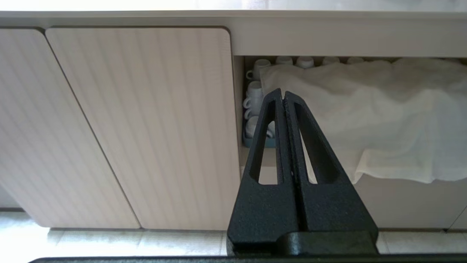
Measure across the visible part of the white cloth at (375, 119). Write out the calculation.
True span ≈ 38.9 cm
Endpoints: (372, 61), (378, 177)
Span in the image = √((378 - 372)² + (177 - 61)²) = 116 px
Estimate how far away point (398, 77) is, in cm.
91.6
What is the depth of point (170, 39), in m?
0.612
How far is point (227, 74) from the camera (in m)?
0.660
